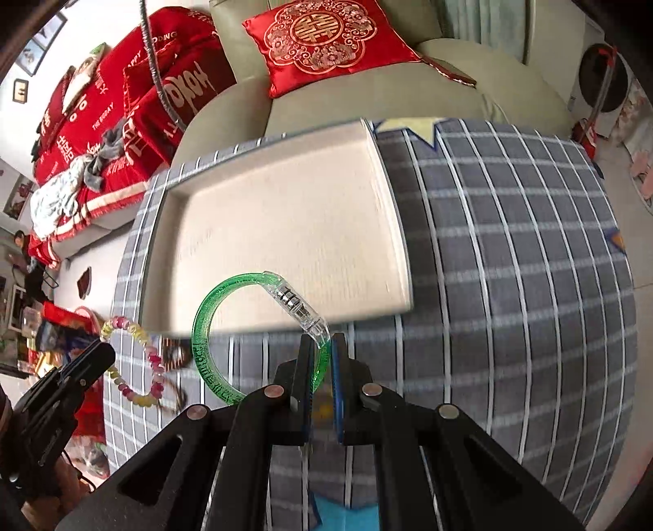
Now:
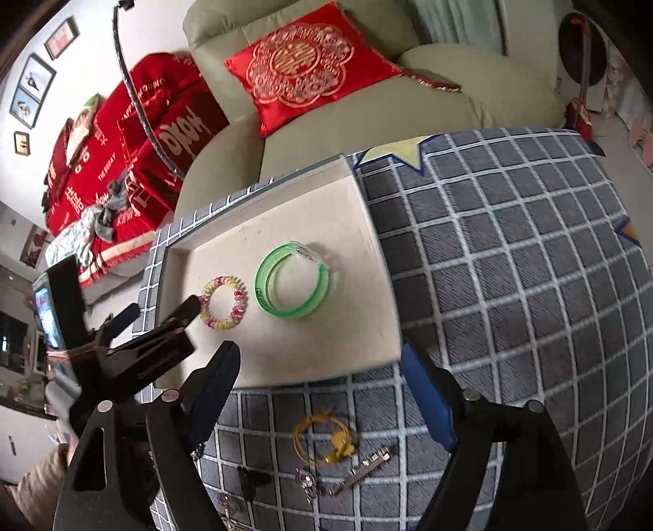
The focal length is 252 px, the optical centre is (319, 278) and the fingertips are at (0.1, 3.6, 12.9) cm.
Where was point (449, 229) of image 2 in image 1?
[456, 202]
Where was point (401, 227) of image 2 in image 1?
[411, 192]
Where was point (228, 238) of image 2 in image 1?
[233, 185]
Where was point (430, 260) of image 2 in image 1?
[436, 225]
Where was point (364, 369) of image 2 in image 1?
[367, 317]
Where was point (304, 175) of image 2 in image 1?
[319, 133]
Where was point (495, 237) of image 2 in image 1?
[497, 217]
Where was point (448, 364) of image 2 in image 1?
[447, 319]
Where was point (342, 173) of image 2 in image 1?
[359, 135]
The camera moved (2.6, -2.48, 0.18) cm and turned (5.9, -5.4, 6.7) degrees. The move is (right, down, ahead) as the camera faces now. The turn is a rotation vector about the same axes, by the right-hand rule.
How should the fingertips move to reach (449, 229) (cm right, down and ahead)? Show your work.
Same point in image 1: (456, 202)
Lens distortion: too large to triangulate
Estimated depth ≈ 20.3 cm
Right of the camera ≈ 11.7 cm
Down from the camera ≈ -4.4 cm
From the fingertips = (right, down, depth) - fingertips = (11.7, -4.4, 20.3) - (0.1, 3.6, 12.9) = (11.6, -8.0, 7.4) cm
Would closing now pinch that exact spot? no
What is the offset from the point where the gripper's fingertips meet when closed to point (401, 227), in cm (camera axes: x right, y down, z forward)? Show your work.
Same point in image 1: (411, 192)
Lens distortion: too large to triangulate
Estimated depth ≈ 22.3 cm
Right of the camera ≈ 7.7 cm
Down from the camera ≈ -4.8 cm
From the fingertips = (right, down, depth) - fingertips = (7.7, -4.8, 22.3) - (0.1, 3.6, 12.9) = (7.6, -8.4, 9.4) cm
Would closing now pinch that exact spot? no
